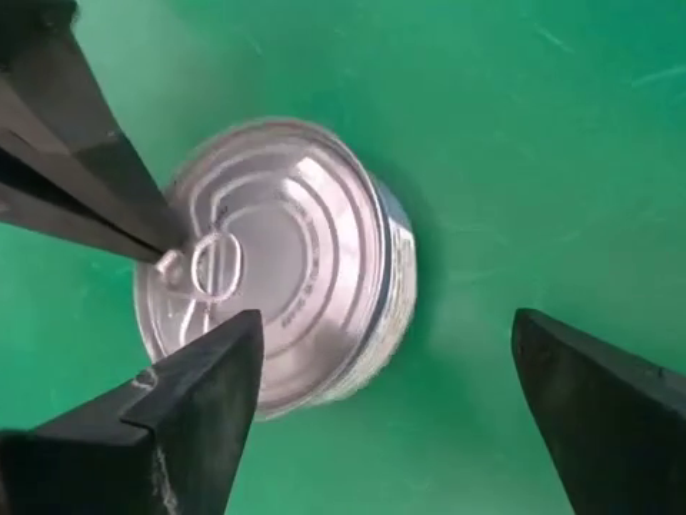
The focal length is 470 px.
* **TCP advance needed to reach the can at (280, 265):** 3 cm
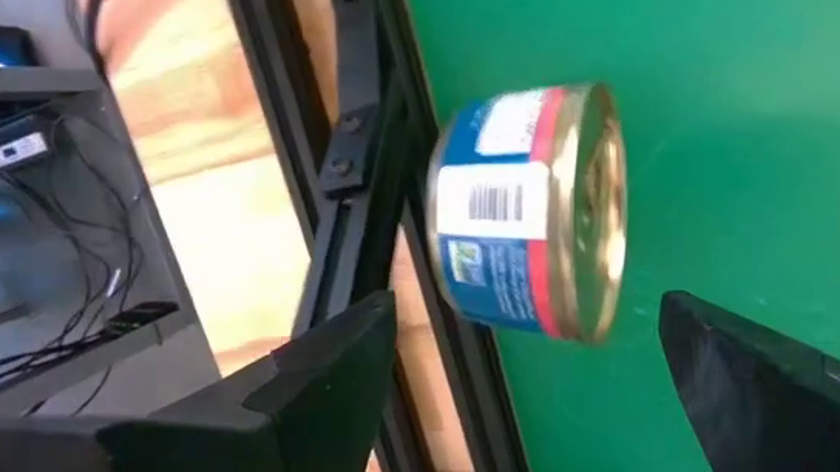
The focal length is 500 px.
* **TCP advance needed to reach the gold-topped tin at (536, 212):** 3 cm
